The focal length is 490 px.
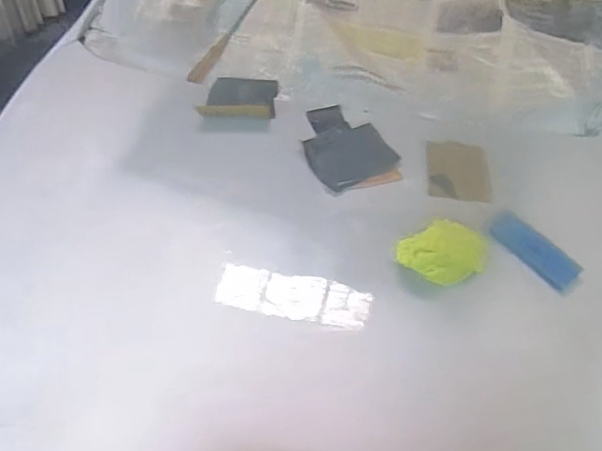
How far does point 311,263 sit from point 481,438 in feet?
1.199

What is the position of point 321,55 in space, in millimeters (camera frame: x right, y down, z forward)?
(44, -361, 1032)

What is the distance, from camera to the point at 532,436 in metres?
0.717

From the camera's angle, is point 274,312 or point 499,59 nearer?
point 274,312

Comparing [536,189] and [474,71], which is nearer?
[536,189]

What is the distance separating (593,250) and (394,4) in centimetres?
65.2

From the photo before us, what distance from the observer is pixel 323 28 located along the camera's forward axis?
1.045 metres

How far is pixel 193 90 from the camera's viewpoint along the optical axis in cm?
99.7

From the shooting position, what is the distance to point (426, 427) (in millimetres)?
735

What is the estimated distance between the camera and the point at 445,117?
3.171 feet

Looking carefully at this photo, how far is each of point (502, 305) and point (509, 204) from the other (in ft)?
0.656

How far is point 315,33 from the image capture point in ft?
3.420

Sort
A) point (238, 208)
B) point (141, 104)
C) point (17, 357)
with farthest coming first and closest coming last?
point (141, 104) > point (238, 208) > point (17, 357)

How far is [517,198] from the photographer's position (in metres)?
0.860

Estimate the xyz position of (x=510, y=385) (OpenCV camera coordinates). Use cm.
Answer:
(31.7, 24.2, 73.7)

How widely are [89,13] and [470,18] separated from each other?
34.86 inches

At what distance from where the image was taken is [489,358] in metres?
0.744

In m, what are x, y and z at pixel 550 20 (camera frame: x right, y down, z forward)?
(0.530, -0.436, 1.036)

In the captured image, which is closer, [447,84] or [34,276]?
[34,276]

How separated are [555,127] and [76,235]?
87.8 centimetres

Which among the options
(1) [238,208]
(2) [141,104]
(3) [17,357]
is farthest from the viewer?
(2) [141,104]

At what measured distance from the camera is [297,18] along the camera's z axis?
1.058m

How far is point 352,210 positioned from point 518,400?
1.261ft
